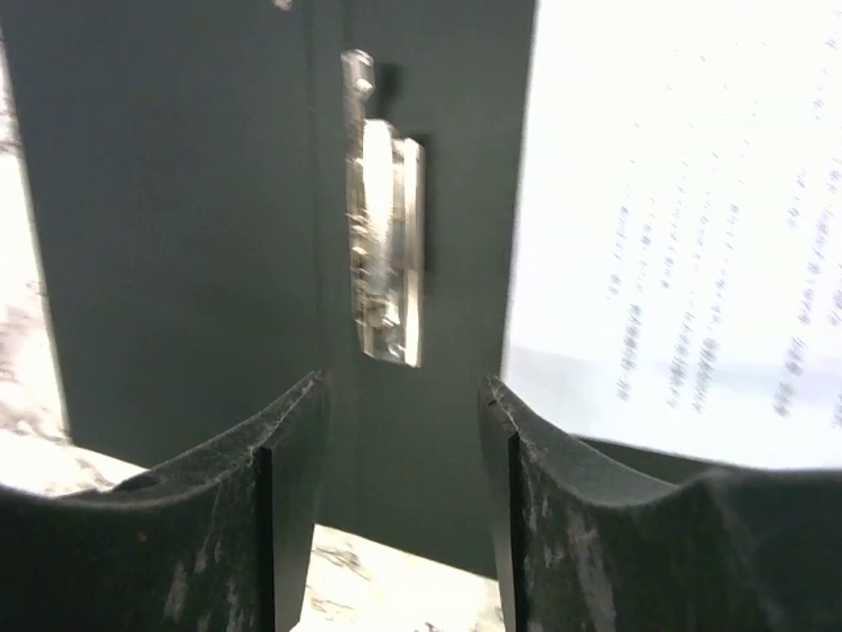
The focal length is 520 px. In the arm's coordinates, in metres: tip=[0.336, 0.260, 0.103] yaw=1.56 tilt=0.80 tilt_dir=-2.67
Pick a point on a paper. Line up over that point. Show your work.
Paper: at (674, 325)
Going straight down, the gripper lands at: (495, 332)
Gap right in the picture ≈ 0.069 m
Gap up in the picture ≈ 0.008 m
Picture right, in the arm's axes = (cos(yaw), sin(yaw)) = (cos(1.56), sin(1.56)) = (0.011, 1.000)
Picture up, in the arm's axes = (-sin(yaw), cos(yaw)) = (-1.000, 0.011)
Move = gap right * picture right + gap up * picture up = 0.069 * (0.011, 1.000) + 0.008 * (-1.000, 0.011) = (-0.007, 0.069) m
Goal = tip + move = (0.336, 0.260) + (-0.007, 0.069) = (0.329, 0.329) m
Distance to move = sqrt((-0.007)^2 + 0.069^2) = 0.069 m
Lined up before moving (within 0.02 m)? 0.069 >= 0.02, so no
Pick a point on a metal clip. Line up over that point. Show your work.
Metal clip: at (384, 161)
Going straight down, the gripper lands at: (495, 332)
Gap right in the picture ≈ -0.038 m
Gap up in the picture ≈ 0.071 m
Picture right, in the arm's axes = (cos(yaw), sin(yaw)) = (cos(1.56), sin(1.56)) = (0.011, 1.000)
Picture up, in the arm's axes = (-sin(yaw), cos(yaw)) = (-1.000, 0.011)
Move = gap right * picture right + gap up * picture up = -0.038 * (0.011, 1.000) + 0.071 * (-1.000, 0.011) = (-0.071, -0.037) m
Goal = tip + move = (0.336, 0.260) + (-0.071, -0.037) = (0.265, 0.223) m
Distance to move = sqrt((-0.071)^2 + (-0.037)^2) = 0.080 m
Lined up before moving (within 0.02 m)? 0.080 >= 0.02, so no
